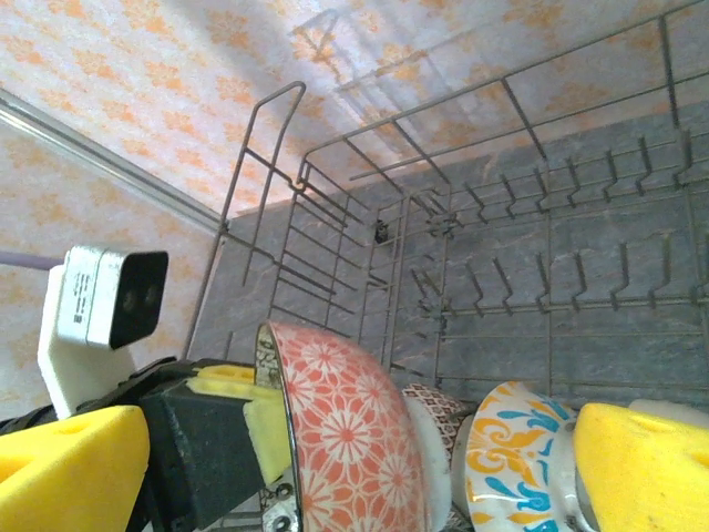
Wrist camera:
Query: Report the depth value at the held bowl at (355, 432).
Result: Approximately 16.0 cm.
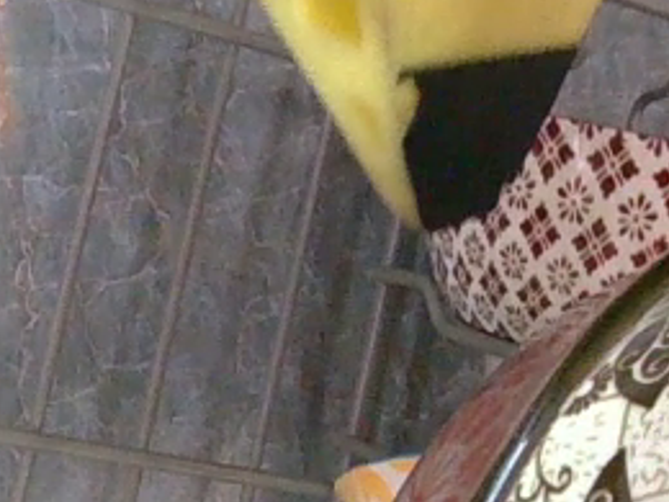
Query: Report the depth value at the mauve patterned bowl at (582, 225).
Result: Approximately 19.2 cm.
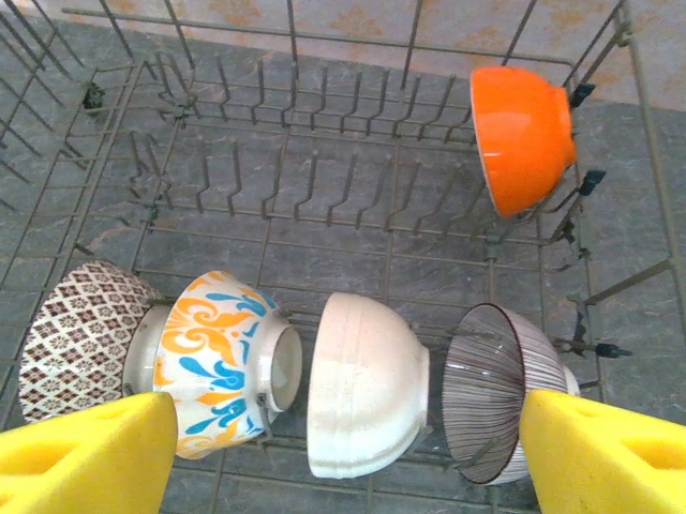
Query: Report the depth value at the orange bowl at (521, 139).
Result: Approximately 28.8 cm.
